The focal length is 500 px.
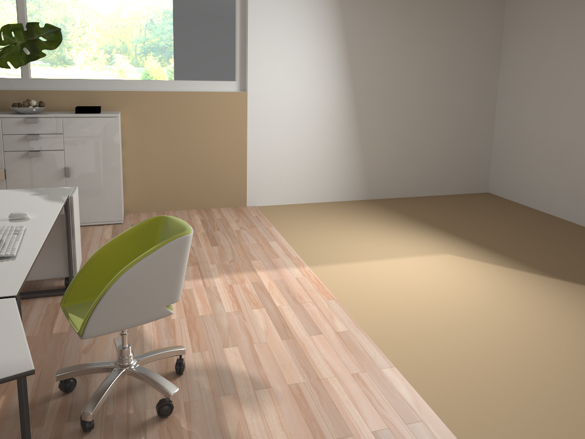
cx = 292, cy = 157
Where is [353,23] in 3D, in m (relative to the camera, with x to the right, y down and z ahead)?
(0.70, -1.54, 5.77)

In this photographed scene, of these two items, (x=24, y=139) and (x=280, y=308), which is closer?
(x=280, y=308)

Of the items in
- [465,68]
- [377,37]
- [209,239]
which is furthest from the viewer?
[465,68]

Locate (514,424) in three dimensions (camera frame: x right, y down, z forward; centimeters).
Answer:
(100, 121, 227)

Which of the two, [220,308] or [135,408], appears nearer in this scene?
[135,408]

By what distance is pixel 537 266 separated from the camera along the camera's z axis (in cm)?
417

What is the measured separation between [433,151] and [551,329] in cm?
345

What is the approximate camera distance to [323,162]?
596cm

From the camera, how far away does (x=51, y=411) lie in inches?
90.1

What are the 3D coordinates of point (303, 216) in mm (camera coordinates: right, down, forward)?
(114, 639, 5445)

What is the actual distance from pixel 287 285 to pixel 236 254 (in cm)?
75

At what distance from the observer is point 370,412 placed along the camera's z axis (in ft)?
7.64

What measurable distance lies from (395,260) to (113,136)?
9.43 ft

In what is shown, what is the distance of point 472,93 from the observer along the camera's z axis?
21.0ft

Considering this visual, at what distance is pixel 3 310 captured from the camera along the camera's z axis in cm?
178

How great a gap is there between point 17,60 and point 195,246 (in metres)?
2.38

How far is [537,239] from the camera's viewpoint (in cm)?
486

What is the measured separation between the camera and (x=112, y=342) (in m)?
2.87

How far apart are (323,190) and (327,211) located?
411mm

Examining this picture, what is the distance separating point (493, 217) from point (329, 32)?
2762 mm

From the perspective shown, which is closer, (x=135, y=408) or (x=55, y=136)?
(x=135, y=408)

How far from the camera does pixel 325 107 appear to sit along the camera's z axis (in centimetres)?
585

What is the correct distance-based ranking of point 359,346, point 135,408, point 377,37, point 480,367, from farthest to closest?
point 377,37 > point 359,346 > point 480,367 > point 135,408
